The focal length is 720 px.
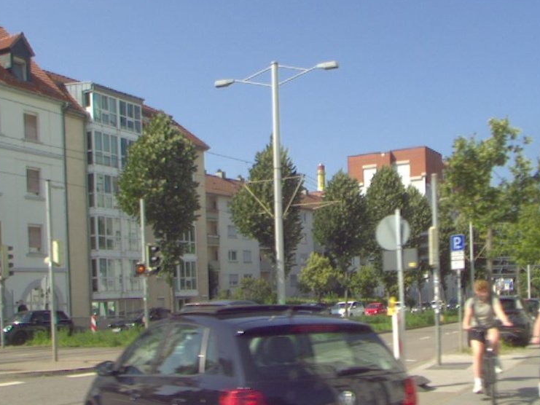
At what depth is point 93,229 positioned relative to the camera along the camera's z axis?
52.1 metres

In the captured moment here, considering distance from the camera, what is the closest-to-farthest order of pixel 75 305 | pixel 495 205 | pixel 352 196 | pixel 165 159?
1. pixel 495 205
2. pixel 165 159
3. pixel 75 305
4. pixel 352 196

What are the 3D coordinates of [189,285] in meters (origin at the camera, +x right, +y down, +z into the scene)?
(-6.47, 6.44, 57.01)

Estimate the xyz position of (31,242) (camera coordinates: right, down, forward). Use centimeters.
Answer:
(-1488, 247, 4478)

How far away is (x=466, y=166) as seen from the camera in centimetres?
2053

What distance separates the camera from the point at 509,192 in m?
19.8

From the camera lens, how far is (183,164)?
33.3 meters

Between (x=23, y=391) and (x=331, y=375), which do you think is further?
(x=23, y=391)

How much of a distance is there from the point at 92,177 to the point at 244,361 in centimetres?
4669

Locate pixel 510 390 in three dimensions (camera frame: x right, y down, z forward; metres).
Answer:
(4.03, 3.01, 11.68)

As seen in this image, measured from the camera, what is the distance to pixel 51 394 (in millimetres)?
11584

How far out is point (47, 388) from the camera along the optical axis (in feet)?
40.7

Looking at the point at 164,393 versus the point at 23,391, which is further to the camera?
the point at 23,391

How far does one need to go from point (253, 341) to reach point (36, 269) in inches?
1682

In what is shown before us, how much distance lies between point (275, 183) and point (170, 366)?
29393 mm

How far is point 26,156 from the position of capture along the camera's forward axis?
44951 millimetres

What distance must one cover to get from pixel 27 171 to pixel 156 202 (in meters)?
16.2

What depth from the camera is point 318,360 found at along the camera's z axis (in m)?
5.78

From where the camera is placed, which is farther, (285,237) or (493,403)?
(285,237)

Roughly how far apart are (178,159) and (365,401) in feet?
98.2

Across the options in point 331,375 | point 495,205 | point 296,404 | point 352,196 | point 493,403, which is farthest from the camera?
point 352,196

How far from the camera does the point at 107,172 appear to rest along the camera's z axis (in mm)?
50012

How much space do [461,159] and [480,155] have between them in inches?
19.8
